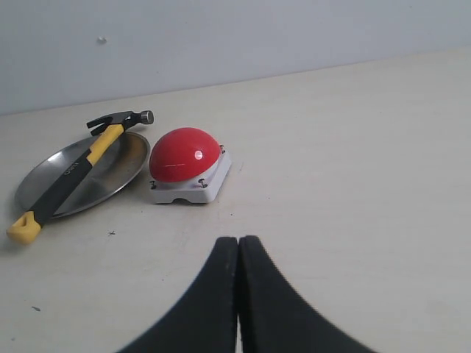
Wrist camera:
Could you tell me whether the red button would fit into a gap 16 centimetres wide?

yes

